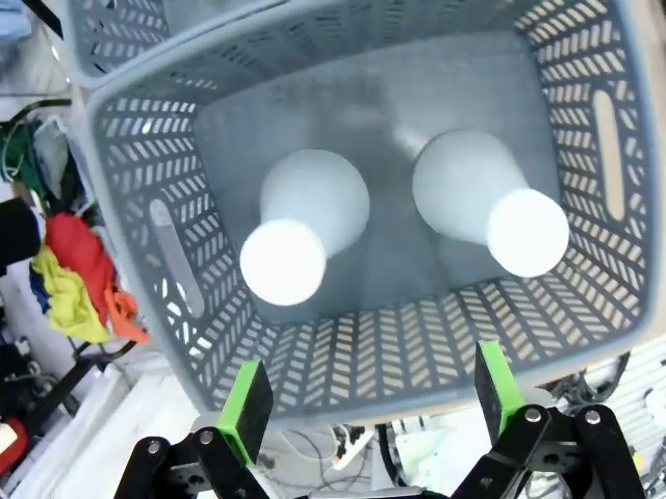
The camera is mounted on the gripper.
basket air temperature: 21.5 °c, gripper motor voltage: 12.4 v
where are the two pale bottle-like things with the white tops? they're standing inside the grey plastic basket, next to each other.
Which of the point at x=442, y=128 and the point at x=92, y=426 is at the front, depth-wise? the point at x=442, y=128
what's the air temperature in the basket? the air temperature in the basket is 21.5 °c.
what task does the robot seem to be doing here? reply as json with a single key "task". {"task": "probably picking up or placing the pale containers in the basket"}
Depth to the grey basket at x=147, y=156, please. 22.1 cm
Determine the distance from the point at x=409, y=33 to the grey basket at x=147, y=156. 19.6 cm
The point at x=409, y=33 closer than 9 cm to the lens? Return a boolean. false
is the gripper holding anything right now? no, its jaws are open with nothing between them.
